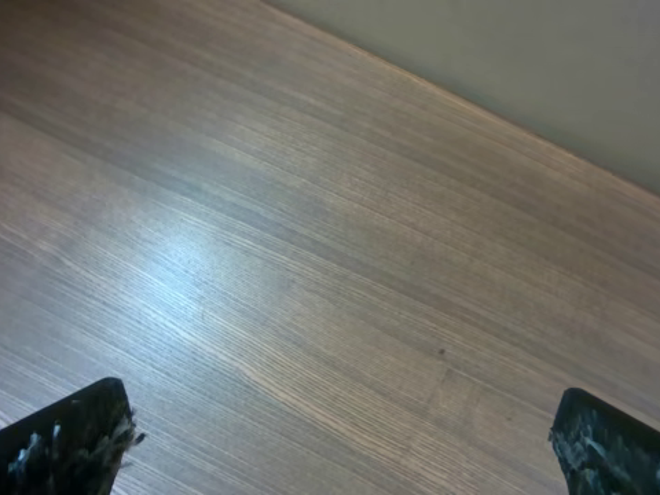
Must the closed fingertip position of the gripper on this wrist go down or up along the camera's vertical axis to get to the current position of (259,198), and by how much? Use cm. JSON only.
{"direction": "up", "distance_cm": 8.4}

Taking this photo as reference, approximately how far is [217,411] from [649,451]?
14.64 inches

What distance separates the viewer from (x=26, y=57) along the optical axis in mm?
506

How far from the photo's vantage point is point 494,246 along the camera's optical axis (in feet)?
1.473

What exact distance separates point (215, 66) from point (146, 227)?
0.668ft

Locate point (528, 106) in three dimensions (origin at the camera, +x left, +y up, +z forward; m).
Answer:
(-0.220, 0.156, 0.483)

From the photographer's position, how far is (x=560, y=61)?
41.8cm

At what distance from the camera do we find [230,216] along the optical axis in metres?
0.450

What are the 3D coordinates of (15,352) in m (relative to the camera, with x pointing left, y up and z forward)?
(0.276, -0.093, 0.400)

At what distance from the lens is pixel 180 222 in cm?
44.6

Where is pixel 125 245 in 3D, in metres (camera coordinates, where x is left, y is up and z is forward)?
(0.196, 0.002, 0.436)

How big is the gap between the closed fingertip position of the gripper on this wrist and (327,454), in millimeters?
319

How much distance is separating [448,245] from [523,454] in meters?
0.202

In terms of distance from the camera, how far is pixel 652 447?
6.6 centimetres

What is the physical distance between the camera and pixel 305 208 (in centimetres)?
45.6

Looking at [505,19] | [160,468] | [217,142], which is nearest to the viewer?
[160,468]

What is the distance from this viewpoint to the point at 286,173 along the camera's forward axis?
468 millimetres

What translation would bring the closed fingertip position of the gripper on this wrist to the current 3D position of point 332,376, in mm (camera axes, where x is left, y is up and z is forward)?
(1, -82, 307)

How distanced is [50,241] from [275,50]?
0.315 metres

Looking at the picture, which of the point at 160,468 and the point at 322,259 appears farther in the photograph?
the point at 322,259

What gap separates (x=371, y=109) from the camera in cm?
49.9

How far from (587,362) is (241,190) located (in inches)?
14.93

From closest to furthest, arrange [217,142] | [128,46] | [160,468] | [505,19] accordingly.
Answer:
[160,468], [505,19], [217,142], [128,46]

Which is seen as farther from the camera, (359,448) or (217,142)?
(217,142)

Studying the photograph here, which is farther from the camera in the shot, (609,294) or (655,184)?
(655,184)

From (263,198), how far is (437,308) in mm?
206

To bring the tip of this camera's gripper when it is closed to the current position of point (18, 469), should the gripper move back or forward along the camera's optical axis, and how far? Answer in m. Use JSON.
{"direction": "back", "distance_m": 0.029}
